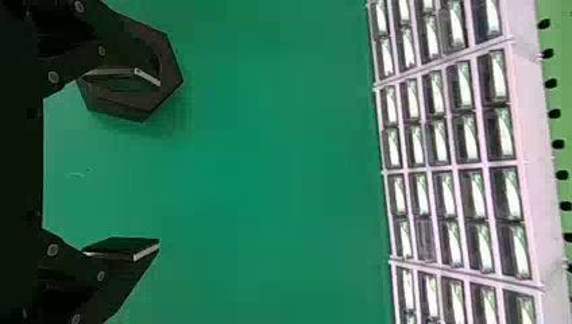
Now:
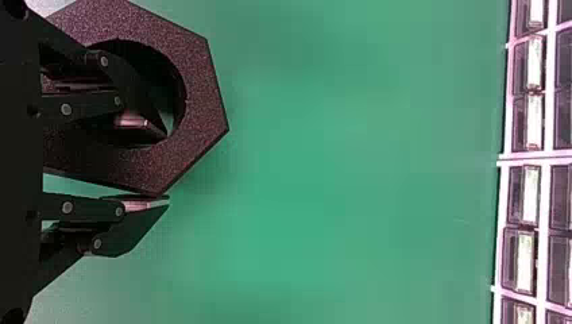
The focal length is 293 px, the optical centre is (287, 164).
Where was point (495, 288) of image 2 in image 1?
[383, 171]
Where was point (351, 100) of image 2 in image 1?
[261, 63]
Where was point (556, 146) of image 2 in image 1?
[399, 70]
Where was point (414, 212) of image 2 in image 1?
[320, 131]
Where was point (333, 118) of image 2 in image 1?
[251, 77]
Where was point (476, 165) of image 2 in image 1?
[358, 93]
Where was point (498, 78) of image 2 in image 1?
[364, 30]
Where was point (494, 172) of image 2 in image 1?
[371, 96]
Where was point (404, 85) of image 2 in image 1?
[296, 46]
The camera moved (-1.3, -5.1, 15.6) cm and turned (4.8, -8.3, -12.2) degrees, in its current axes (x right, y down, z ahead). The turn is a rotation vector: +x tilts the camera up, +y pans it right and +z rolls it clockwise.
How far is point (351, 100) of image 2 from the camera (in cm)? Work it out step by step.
Same point in image 1: (261, 63)
Lens distortion: small
With the camera's turn undone = (261, 63) rotated by (-4.8, 8.3, 12.2) degrees = (322, 91)
Shift in x = 322 - 351 = -29 px
Pixels from centre = 322 - 287 = 35 px
Depth = (focal length * move right - pixels from centre * move ahead) / shift = (293 * (-1.3) - 35 * 15.6) / (-29) = (-380.9 - 546) / (-29) = -926.9 / (-29) = 32.0 cm
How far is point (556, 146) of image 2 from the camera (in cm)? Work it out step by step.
Same point in image 1: (399, 70)
Lens distortion: small
With the camera's turn undone = (399, 70) rotated by (-4.8, 8.3, 12.2) degrees = (464, 122)
Shift in x = 464 - 556 = -92 px
Pixels from centre = 464 - 287 = 177 px
Depth = (focal length * move right - pixels from centre * move ahead) / shift = (293 * (-1.3) - 177 * 15.6) / (-92) = (-380.9 - 2761.2) / (-92) = -3142.1 / (-92) = 34.2 cm
